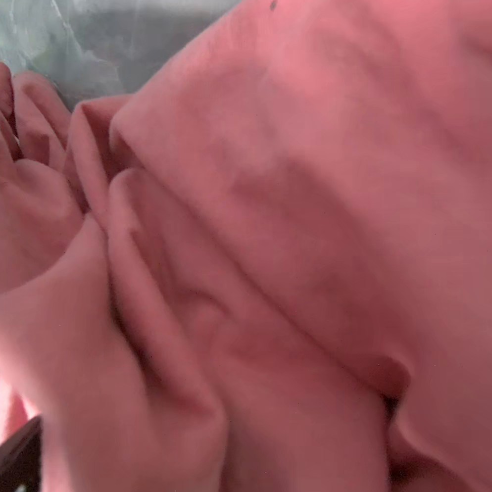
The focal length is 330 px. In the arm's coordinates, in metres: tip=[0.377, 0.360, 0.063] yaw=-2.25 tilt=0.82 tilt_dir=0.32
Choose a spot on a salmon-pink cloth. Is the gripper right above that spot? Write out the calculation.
Salmon-pink cloth: at (199, 218)
Going straight down, the gripper lands at: (289, 376)
Offset right in the picture ≈ -0.015 m
Offset up in the picture ≈ 0.057 m
Picture right, in the arm's axes = (cos(yaw), sin(yaw)) = (cos(-2.25), sin(-2.25)) = (-0.628, -0.778)
Picture up, in the arm's axes = (-sin(yaw), cos(yaw)) = (0.778, -0.628)
Move = offset right × picture right + offset up × picture up = -0.015 × (-0.628, -0.778) + 0.057 × (0.778, -0.628) = (0.054, -0.024) m
New position = tip + move = (0.377, 0.360) + (0.054, -0.024) = (0.431, 0.336) m
Length of the move = √(0.054² + (-0.024)²) = 0.059 m
Lined up (within 0.02 m)? 0.059 ≥ 0.02, so no
